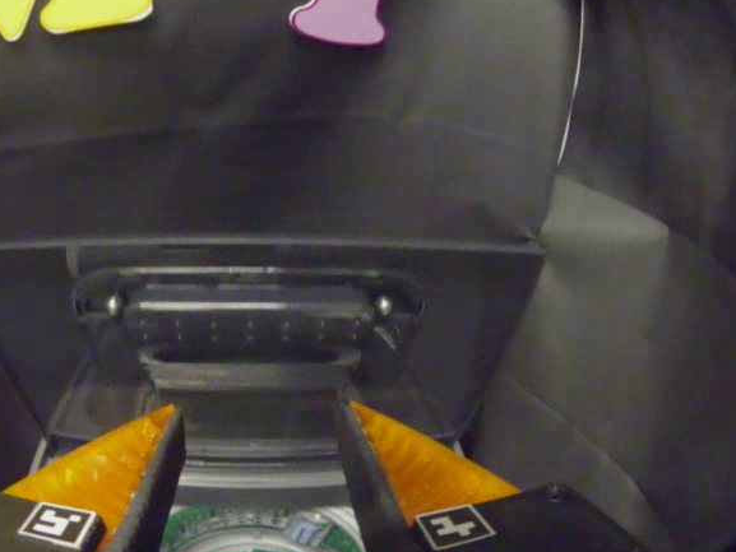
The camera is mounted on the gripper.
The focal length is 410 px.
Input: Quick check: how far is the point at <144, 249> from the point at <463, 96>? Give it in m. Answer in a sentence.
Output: Between the point at <144, 249> and the point at <463, 96>, the distance is 0.525 m.
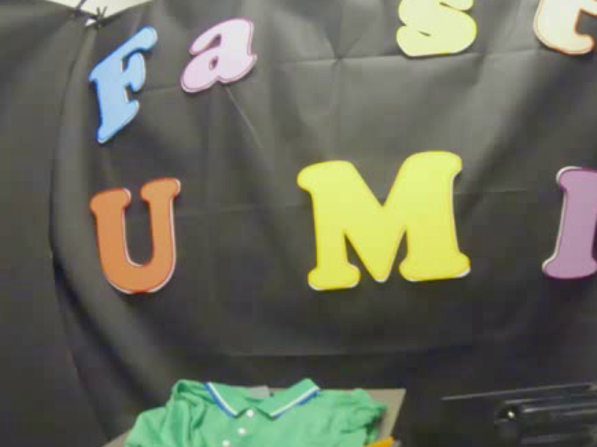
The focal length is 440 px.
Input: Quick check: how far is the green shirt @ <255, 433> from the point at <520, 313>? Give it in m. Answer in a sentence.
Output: Between the green shirt @ <255, 433> and the point at <520, 313>, the distance is 0.685 m.
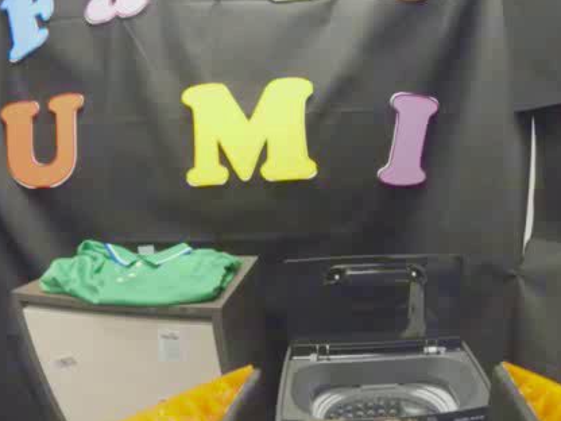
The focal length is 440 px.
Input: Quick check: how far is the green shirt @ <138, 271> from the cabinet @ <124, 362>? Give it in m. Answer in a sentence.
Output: Between the green shirt @ <138, 271> and the cabinet @ <124, 362>, the distance is 0.175 m.
